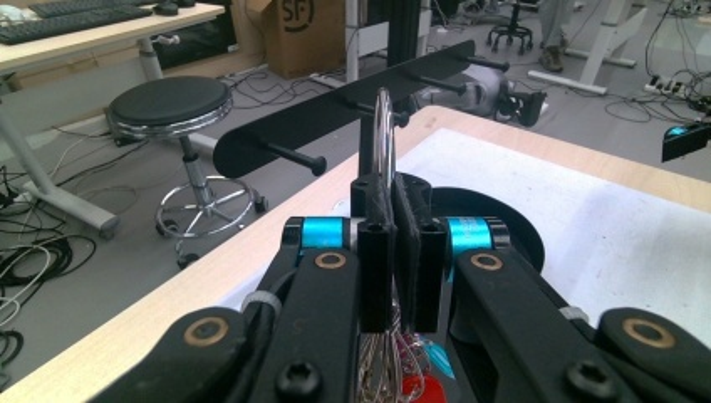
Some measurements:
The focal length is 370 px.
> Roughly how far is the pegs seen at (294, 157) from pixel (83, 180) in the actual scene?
1.76 metres
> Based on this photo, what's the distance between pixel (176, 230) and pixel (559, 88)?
2.41 metres
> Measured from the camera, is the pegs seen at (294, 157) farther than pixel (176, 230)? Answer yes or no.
no
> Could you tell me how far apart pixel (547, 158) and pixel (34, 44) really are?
1.23 metres
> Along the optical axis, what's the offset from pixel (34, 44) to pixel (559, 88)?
1.45 metres
